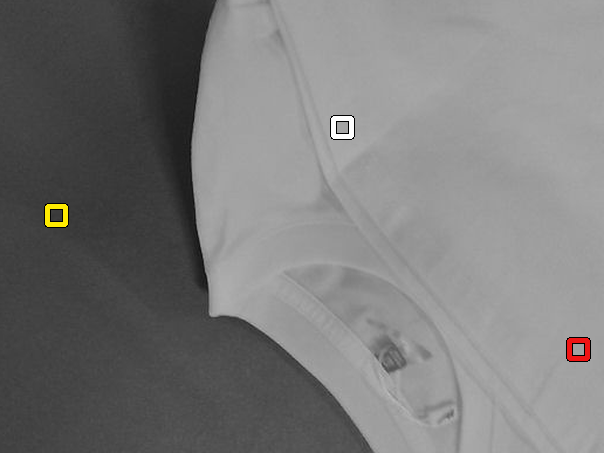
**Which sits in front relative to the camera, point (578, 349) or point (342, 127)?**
Point (342, 127).

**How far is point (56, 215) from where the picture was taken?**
0.230 meters.

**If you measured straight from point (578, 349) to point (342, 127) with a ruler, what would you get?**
0.198 meters.

